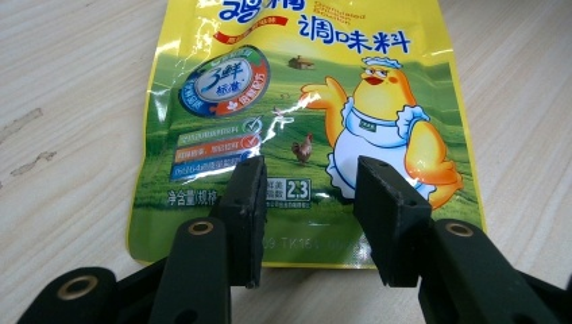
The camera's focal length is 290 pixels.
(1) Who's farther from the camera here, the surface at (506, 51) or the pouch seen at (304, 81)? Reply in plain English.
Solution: Probably the surface at (506, 51).
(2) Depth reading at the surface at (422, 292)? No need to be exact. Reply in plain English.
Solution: The surface at (422, 292) sits about 7 centimetres away.
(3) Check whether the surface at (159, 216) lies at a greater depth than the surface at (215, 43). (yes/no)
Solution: No.
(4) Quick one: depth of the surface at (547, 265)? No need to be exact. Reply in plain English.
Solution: About 13 centimetres.
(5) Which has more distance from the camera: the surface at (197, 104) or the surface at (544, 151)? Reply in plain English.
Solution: I think the surface at (544, 151).
